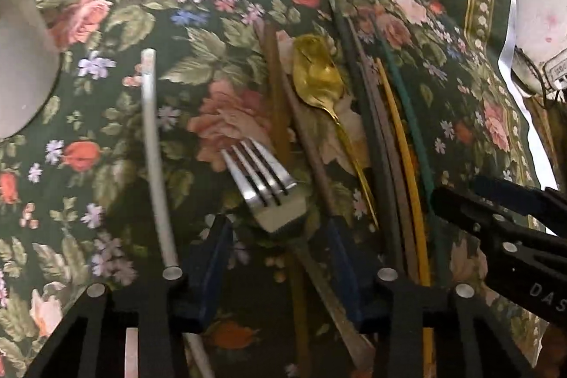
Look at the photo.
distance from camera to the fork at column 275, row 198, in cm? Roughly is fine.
13 centimeters from the camera.
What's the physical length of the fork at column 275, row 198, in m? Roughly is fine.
That's around 0.05 meters.
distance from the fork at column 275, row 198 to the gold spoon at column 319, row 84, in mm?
It comes to 75 millimeters.
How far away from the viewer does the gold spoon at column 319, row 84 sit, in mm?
Around 156 millimeters.
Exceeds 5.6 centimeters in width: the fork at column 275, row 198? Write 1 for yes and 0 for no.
0
